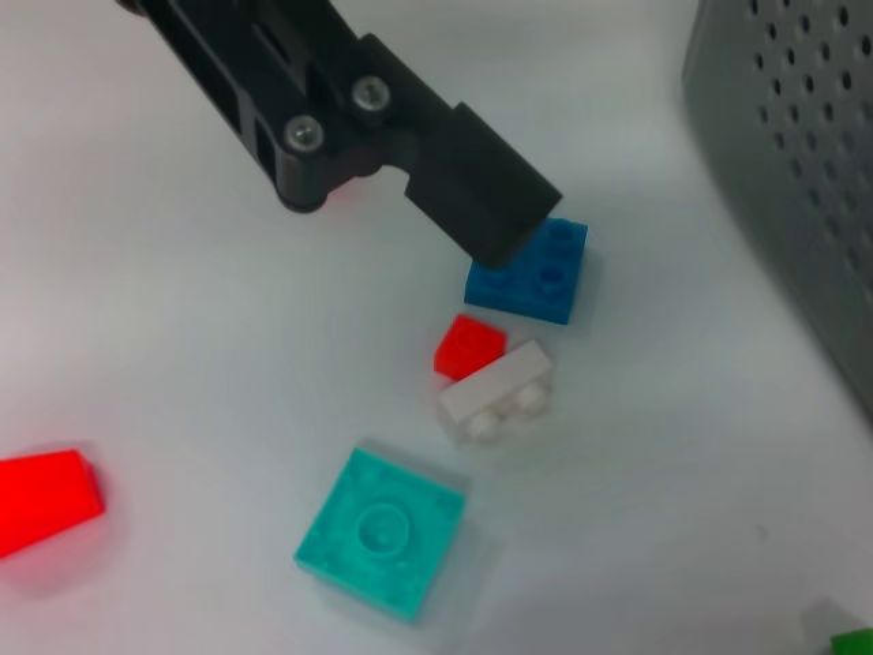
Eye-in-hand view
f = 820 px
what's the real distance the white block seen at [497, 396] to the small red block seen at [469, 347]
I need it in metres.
0.018m.

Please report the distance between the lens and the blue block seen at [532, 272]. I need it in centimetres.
24.0cm.

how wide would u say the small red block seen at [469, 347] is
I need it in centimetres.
1.5cm.

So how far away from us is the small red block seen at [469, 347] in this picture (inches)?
8.9in.

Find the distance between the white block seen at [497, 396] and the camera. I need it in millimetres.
216mm.

